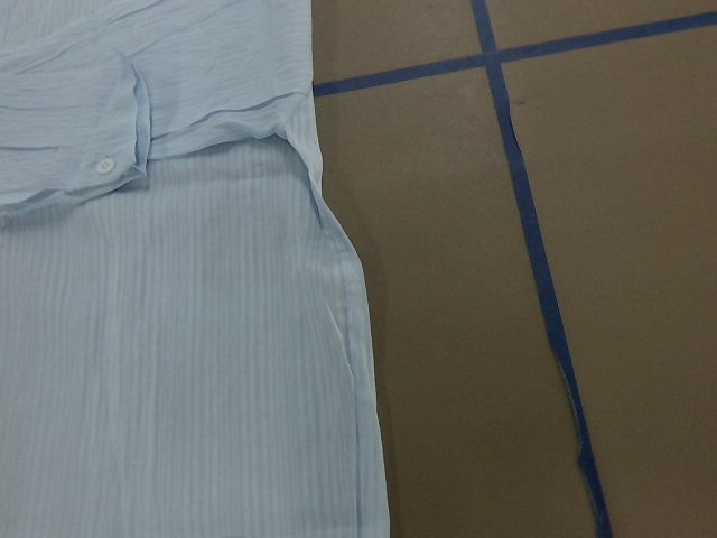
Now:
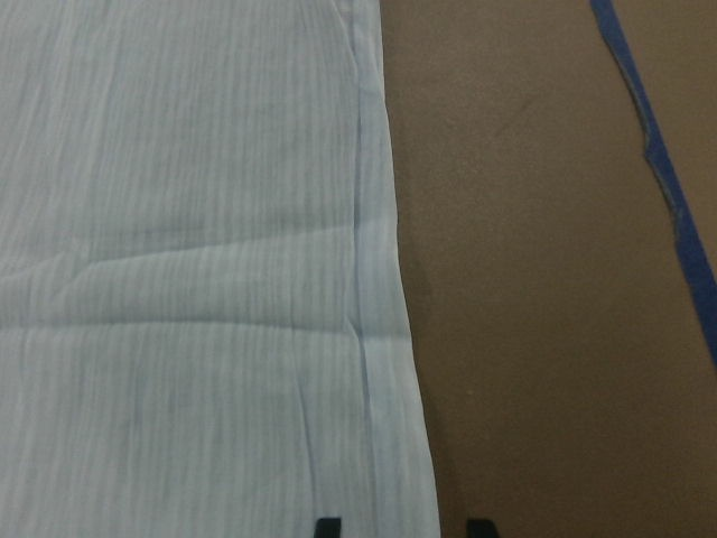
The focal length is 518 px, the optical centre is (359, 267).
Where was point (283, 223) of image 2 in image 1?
[304, 522]
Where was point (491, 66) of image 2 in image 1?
[460, 370]
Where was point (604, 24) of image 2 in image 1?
[552, 328]
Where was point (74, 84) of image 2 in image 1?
[126, 380]
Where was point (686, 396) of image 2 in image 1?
out of view
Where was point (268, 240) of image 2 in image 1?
[293, 537]
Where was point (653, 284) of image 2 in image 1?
out of view
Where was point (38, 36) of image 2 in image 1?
[89, 326]
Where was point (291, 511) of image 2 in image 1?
out of view
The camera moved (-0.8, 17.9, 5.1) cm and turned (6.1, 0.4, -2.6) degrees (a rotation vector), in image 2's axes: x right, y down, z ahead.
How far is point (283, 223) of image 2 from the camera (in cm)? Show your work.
Same point in image 1: (304, 522)
Lens distortion: small
With the camera's turn undone = (304, 522) rotated by (-6.1, -0.4, 2.6) degrees = (283, 592)
Parallax in y = 592 - 223 = 369 px
Pixels from centre = 592 - 267 = 325 px
Depth = (focal length * move down - pixels from centre * move ahead) / parallax = (518 * 17.9 - 325 * 5.1) / 369 = (9272.2 - 1657.5) / 369 = 7614.7 / 369 = 20.6 cm
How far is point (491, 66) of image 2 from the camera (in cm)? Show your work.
Same point in image 1: (460, 370)
Lens distortion: small
With the camera's turn undone = (460, 370) rotated by (-6.1, -0.4, 2.6) degrees = (453, 433)
Parallax in y = 433 - 66 = 367 px
Pixels from centre = 433 - 267 = 166 px
Depth = (focal length * move down - pixels from centre * move ahead) / parallax = (518 * 17.9 - 166 * 5.1) / 367 = (9272.2 - 846.6) / 367 = 8425.6 / 367 = 23.0 cm
